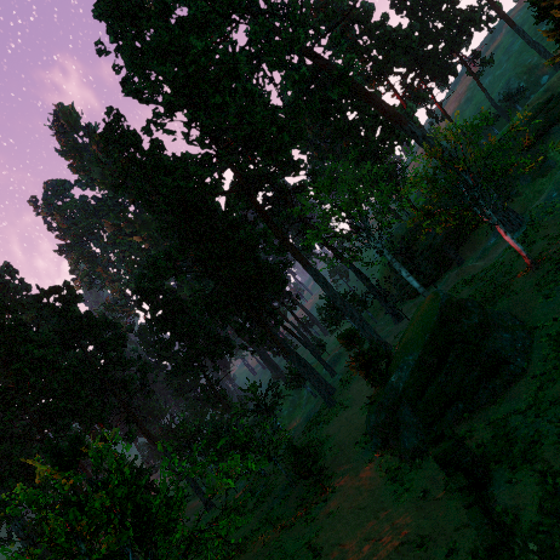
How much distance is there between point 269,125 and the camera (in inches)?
1377

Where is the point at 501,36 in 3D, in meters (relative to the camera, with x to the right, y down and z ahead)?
(45.27, -49.22, 84.91)

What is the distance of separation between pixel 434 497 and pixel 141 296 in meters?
36.5

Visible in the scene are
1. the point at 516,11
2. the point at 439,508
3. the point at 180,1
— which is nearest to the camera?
the point at 439,508

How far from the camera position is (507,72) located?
229 feet

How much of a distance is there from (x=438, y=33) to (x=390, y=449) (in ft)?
182

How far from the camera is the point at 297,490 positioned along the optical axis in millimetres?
24578

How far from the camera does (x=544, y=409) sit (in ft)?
48.3

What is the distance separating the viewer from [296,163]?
46.1 metres

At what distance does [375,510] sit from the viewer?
17.0 metres

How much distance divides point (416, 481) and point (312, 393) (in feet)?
98.3

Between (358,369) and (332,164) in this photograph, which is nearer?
(358,369)

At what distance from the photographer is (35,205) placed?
244 ft

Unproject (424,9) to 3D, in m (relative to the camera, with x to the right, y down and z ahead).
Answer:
(18.69, -34.68, 53.87)

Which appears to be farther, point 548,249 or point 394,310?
point 394,310

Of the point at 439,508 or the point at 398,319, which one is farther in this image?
the point at 398,319

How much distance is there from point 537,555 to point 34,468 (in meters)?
50.3

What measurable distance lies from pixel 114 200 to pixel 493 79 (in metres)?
74.5

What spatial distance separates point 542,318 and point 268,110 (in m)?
29.1

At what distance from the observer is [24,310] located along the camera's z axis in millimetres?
54957

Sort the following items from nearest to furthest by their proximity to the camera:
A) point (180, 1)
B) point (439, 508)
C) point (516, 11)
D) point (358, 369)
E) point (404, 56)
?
point (439, 508)
point (358, 369)
point (180, 1)
point (404, 56)
point (516, 11)

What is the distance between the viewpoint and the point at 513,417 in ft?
51.7

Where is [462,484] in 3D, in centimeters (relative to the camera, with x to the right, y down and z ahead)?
(606, 685, 1240)
